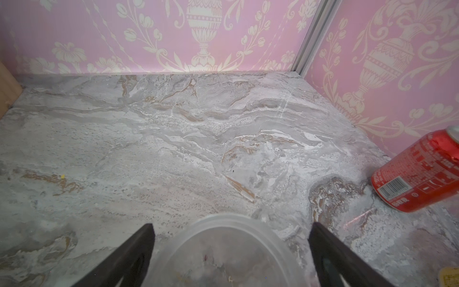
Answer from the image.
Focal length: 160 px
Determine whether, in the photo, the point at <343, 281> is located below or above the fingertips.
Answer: The point at <343, 281> appears below the fingertips in the photo.
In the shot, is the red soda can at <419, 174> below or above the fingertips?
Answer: In the shot, the red soda can at <419, 174> is above the fingertips.
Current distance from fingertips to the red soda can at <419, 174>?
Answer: The red soda can at <419, 174> is 264 millimeters away.
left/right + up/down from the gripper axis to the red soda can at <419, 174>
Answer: The in-plane displacement from the gripper axis to the red soda can at <419, 174> amounts to 240 millimeters right and 38 millimeters down.
